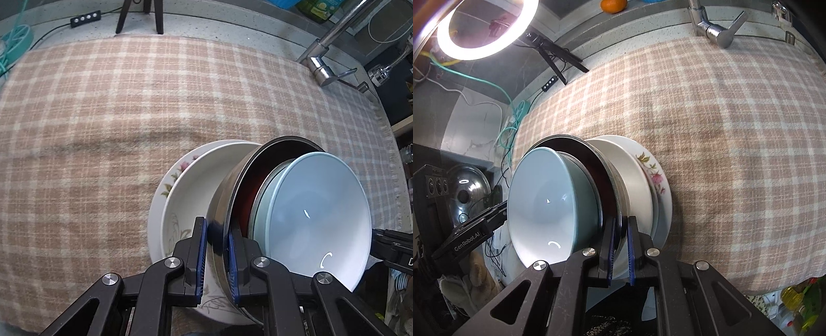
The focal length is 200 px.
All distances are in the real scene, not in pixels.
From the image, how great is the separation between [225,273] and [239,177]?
0.178ft

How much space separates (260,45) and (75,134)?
0.42 metres

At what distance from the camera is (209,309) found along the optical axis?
14.2 centimetres

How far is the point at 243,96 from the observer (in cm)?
28.4

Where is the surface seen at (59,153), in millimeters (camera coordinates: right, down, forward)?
(-171, -17, 193)

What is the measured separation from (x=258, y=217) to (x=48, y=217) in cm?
21.4

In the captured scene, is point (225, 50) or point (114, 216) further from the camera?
point (225, 50)

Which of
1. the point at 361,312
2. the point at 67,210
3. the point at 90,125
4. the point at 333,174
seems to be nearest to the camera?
the point at 361,312

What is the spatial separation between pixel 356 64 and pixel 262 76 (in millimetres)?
500

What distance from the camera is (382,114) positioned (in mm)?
440

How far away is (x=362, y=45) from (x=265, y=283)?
80.8 cm

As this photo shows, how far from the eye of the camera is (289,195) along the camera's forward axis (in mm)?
127

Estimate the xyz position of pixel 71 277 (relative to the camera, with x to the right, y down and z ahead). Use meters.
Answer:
(-0.146, 0.115, 0.159)

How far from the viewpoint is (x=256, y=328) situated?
0.19 m

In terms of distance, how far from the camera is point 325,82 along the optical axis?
0.34m

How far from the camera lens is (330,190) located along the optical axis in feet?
0.45

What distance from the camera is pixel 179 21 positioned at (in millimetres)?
355

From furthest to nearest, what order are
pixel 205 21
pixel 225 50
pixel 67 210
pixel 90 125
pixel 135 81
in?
1. pixel 205 21
2. pixel 225 50
3. pixel 135 81
4. pixel 90 125
5. pixel 67 210

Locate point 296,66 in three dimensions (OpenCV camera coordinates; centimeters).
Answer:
(18.1, -20.9, 35.4)

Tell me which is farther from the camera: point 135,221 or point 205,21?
point 205,21

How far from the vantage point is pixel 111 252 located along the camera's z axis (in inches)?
7.15

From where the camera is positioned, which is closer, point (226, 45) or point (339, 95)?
point (226, 45)

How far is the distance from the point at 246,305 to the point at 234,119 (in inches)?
9.20
